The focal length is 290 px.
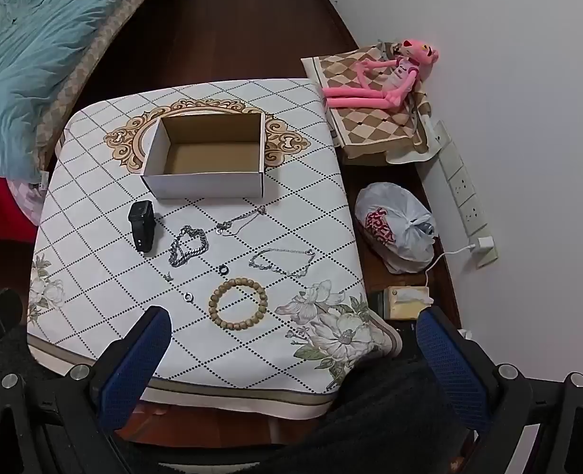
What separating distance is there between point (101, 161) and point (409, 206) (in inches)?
30.75

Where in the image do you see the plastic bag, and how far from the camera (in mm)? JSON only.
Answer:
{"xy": [396, 230], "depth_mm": 739}

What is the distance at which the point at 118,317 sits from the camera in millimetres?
364

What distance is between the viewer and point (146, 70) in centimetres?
119.0

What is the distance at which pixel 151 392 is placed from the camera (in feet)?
1.10

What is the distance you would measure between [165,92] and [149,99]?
0.124ft

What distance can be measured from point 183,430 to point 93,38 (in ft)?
4.10

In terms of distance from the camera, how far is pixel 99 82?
1.15 metres

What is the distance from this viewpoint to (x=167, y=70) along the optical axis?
3.909 ft

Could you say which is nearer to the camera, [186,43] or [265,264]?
[265,264]

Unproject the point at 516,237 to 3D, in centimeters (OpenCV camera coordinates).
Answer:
(51.2, 0.7, 52.5)

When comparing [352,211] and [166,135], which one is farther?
[352,211]

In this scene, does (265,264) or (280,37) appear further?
(280,37)

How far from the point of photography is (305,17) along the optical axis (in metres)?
1.48

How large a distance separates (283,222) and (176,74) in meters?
1.19

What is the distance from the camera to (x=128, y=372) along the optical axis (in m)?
0.07

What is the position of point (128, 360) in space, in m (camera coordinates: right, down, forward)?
(-0.050, 0.038, 0.074)

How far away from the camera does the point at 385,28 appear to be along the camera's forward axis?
0.93 meters
